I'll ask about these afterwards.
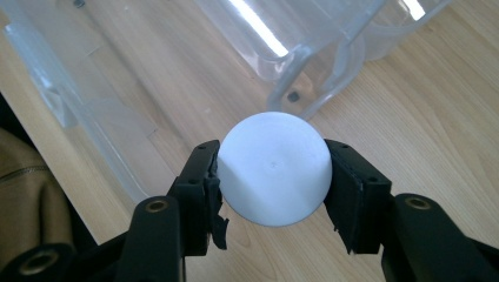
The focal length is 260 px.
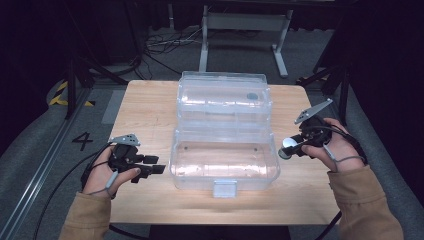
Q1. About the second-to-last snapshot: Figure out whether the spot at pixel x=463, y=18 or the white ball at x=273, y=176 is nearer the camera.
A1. The white ball at x=273, y=176 is closest.

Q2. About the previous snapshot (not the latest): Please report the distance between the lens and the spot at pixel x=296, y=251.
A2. Close to 24.5 cm.

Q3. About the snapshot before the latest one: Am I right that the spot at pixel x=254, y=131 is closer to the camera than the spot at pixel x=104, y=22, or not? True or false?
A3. true

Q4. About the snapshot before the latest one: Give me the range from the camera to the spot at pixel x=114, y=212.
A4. Around 25.7 cm.

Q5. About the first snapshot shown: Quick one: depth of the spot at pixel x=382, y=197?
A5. The depth is 6.8 cm.

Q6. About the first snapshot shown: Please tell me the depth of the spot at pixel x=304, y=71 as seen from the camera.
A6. I'd say 27.8 cm.

